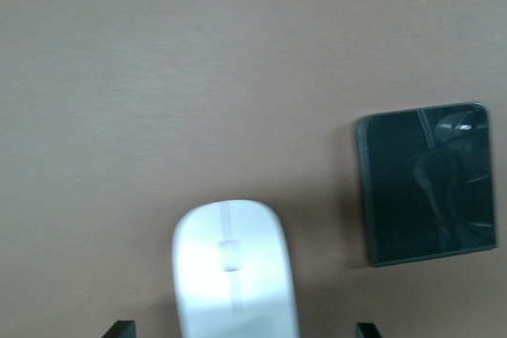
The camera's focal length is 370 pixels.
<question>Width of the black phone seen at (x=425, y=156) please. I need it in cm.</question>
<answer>7.7 cm</answer>
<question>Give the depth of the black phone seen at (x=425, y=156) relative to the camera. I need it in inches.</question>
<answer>8.2 in</answer>
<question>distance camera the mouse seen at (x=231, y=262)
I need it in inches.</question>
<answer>7.9 in</answer>
